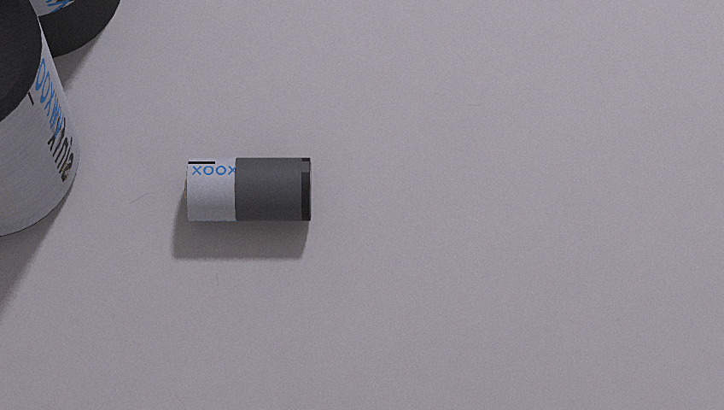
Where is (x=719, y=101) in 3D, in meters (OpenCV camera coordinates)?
(0.152, -0.044, 0.773)

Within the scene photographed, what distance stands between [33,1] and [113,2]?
57 millimetres

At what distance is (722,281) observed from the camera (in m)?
0.74

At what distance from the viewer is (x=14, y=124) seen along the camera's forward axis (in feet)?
2.17

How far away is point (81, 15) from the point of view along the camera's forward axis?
75.7 cm

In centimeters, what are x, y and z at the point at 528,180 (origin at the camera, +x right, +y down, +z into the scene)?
(7.0, -1.0, 75.9)

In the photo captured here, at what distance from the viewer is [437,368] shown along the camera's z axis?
0.73m

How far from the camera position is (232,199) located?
0.73 metres

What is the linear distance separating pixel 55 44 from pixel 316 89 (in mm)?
112

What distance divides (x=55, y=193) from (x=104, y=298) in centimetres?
4.7

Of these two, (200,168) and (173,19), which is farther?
(173,19)

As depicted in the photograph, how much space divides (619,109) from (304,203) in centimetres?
14.4

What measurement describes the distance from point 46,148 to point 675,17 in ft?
0.91

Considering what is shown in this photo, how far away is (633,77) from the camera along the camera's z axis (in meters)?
0.78

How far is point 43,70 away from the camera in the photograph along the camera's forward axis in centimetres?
66.8

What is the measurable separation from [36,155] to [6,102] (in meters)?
0.05

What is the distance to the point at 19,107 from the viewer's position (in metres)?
0.66

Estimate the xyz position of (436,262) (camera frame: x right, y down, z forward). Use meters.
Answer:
(0.031, 0.024, 0.746)

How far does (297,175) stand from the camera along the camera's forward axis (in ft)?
2.40
